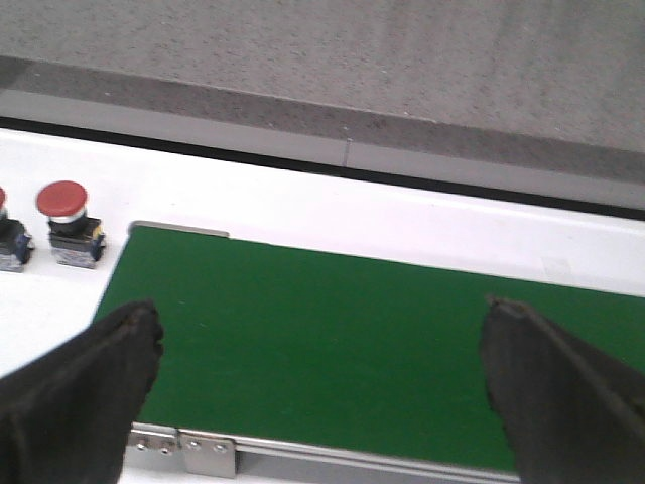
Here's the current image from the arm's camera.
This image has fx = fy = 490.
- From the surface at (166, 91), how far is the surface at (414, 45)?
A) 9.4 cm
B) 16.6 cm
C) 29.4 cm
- C
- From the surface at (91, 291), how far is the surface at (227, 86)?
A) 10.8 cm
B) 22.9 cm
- B
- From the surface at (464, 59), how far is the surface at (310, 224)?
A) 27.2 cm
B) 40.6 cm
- A
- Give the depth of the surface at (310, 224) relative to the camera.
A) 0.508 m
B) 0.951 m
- A
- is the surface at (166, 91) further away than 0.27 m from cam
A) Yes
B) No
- A
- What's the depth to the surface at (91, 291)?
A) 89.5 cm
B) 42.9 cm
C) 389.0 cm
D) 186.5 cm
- B
